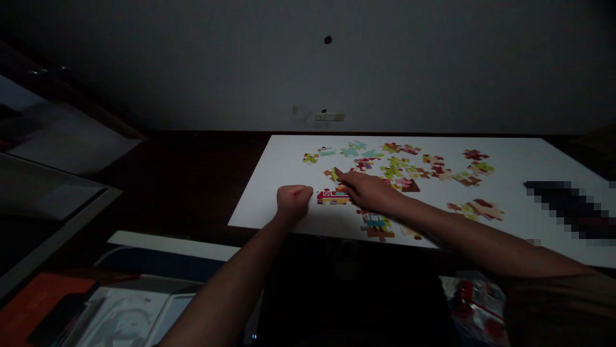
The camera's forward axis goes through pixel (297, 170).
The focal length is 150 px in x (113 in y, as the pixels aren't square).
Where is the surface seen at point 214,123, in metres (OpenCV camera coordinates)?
(-0.802, -0.603, 1.428)

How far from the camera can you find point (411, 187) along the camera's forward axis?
386 mm

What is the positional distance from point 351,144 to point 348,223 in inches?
13.31

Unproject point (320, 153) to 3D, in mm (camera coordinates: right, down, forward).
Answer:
(76, -80, 501)

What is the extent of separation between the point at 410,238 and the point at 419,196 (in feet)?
0.459

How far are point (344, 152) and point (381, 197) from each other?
24.5cm

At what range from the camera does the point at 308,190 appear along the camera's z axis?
0.293 m

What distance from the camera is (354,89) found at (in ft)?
3.713

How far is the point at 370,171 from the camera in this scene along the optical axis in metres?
0.431

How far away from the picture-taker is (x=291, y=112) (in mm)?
1311

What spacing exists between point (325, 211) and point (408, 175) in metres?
0.270

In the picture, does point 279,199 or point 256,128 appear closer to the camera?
point 279,199

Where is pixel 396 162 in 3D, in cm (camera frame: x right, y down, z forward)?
(29.6, -3.4, 44.5)

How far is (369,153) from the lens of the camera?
481 mm

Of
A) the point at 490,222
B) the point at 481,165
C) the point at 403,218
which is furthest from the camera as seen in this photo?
the point at 481,165

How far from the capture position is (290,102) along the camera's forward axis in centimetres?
127.8

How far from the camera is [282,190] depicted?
1.030 feet

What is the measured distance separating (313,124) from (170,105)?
1.420 metres

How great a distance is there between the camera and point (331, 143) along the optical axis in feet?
1.738

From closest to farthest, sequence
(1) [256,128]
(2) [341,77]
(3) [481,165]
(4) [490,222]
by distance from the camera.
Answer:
1. (4) [490,222]
2. (3) [481,165]
3. (2) [341,77]
4. (1) [256,128]

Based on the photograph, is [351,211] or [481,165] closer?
[351,211]

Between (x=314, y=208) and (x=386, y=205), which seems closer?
(x=386, y=205)

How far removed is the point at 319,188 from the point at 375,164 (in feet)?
0.660
